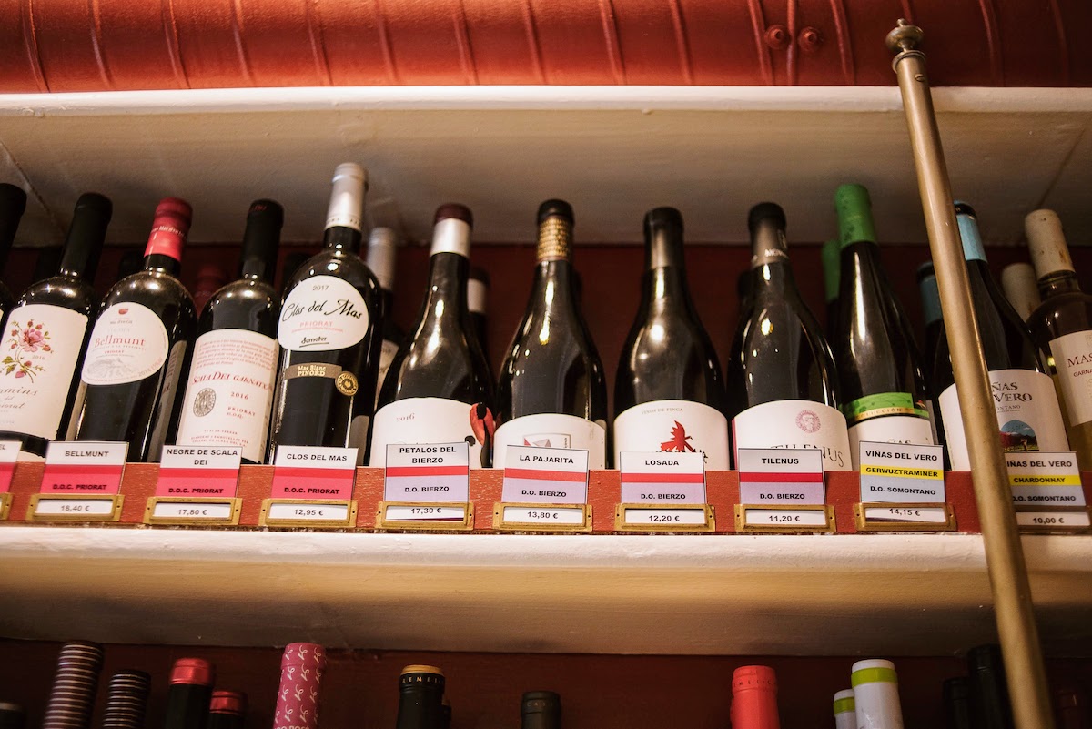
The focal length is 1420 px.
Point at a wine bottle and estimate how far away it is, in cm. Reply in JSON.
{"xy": [329, 335], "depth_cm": 117.8}
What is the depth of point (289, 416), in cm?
115.9
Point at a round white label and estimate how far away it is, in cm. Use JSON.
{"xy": [322, 316], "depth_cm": 118.4}
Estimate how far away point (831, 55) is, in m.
1.22
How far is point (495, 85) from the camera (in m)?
1.25
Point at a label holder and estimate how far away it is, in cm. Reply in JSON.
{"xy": [902, 525], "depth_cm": 103.3}
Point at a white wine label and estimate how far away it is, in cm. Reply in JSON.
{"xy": [229, 392], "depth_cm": 114.3}
